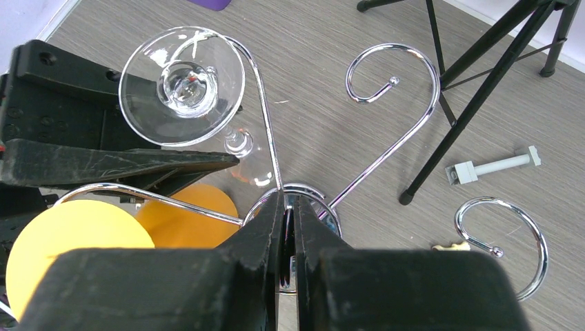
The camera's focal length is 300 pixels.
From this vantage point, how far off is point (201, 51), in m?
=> 0.165 metres
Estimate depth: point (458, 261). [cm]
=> 3.4 centimetres
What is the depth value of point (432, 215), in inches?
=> 19.0 inches
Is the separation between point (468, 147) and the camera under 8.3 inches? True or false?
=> False
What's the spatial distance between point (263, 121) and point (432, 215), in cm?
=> 31.9 centimetres
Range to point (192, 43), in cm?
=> 16.5 centimetres
